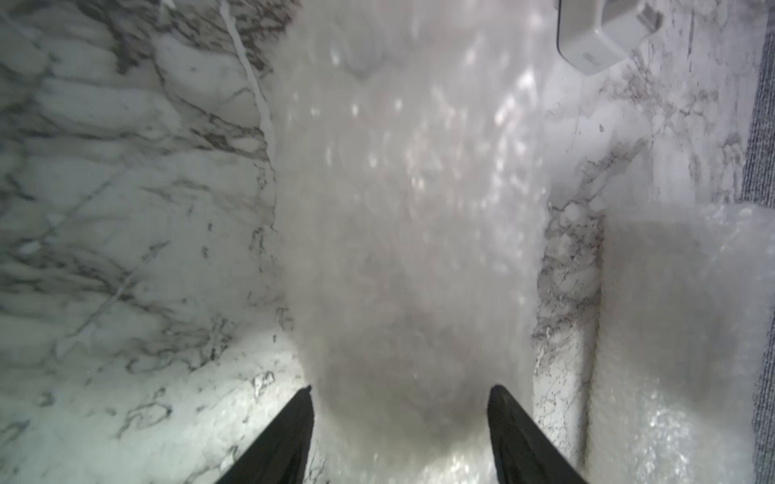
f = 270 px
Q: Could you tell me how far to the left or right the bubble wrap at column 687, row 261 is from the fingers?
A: Right by 21 cm
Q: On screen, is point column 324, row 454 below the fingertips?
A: Yes
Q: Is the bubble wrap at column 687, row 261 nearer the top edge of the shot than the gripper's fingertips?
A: Yes
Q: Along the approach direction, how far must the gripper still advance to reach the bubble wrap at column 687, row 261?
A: Roughly 10 cm
